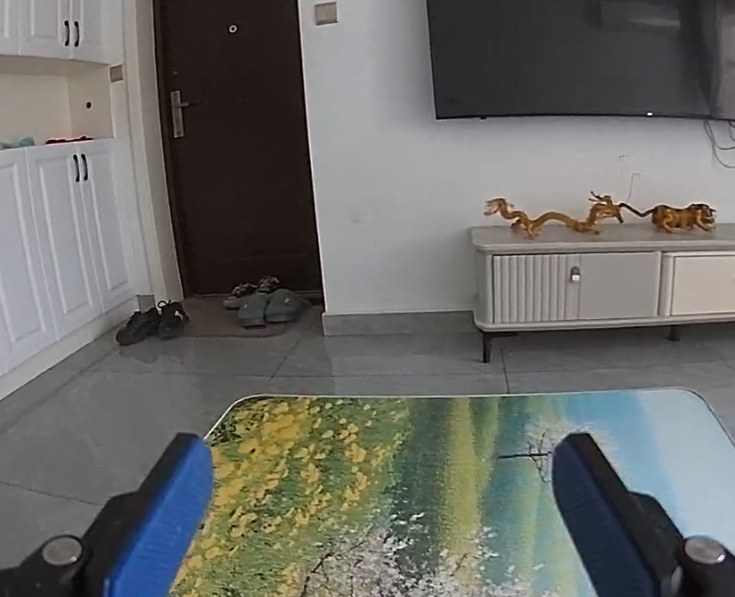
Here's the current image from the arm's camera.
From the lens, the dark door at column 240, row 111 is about 261cm away.
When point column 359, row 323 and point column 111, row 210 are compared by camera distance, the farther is point column 111, row 210.
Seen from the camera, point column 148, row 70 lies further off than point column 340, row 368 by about 65cm.
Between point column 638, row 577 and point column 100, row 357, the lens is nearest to point column 638, row 577.
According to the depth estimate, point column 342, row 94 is 193cm from the camera.
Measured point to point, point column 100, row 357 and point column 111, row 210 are 79cm apart.
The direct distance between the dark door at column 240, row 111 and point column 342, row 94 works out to 90cm.
